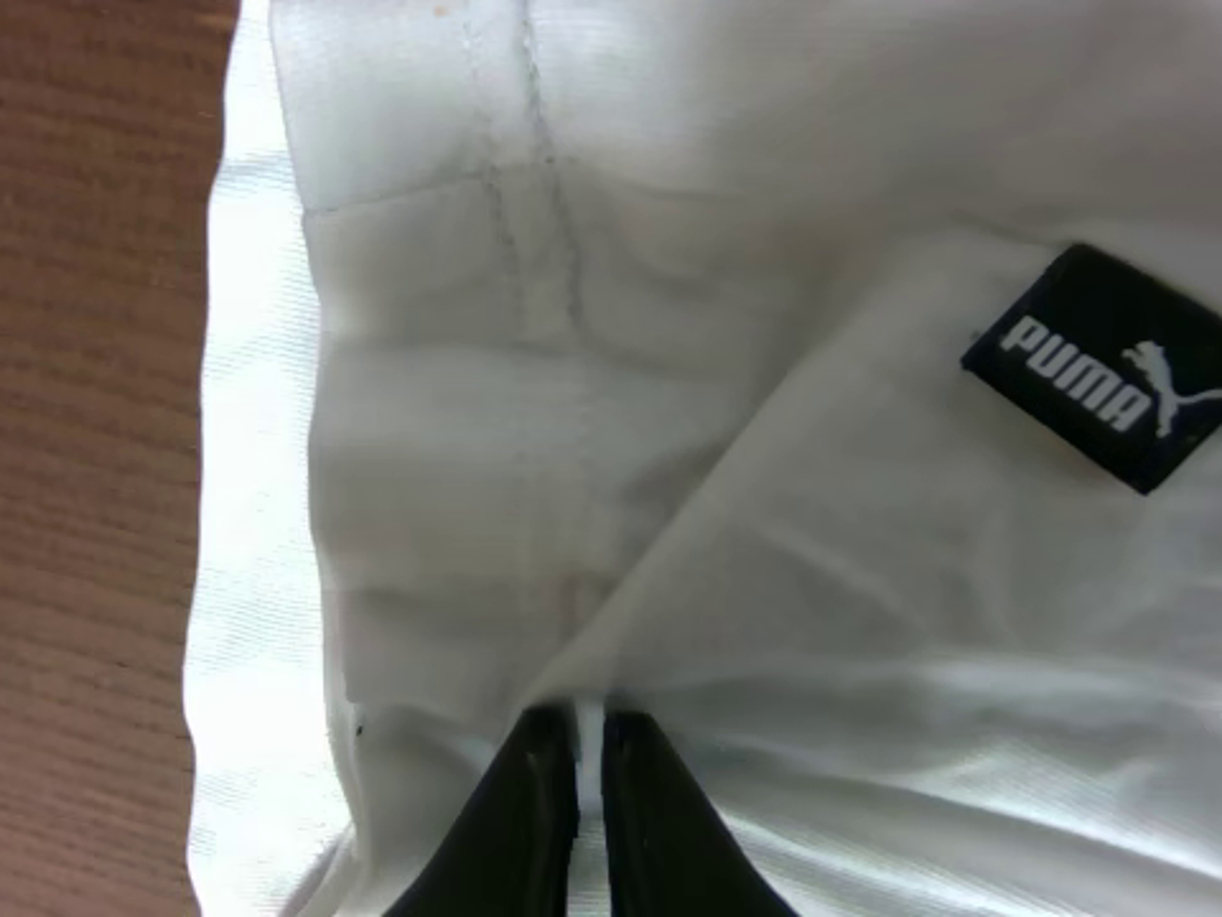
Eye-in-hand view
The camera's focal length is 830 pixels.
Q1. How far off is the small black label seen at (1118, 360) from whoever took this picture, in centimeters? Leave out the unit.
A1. 7.9

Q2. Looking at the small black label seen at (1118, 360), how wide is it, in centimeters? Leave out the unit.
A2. 2.2

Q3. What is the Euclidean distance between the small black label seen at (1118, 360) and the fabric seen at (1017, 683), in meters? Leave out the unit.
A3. 0.035

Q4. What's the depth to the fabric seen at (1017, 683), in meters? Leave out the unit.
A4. 0.087

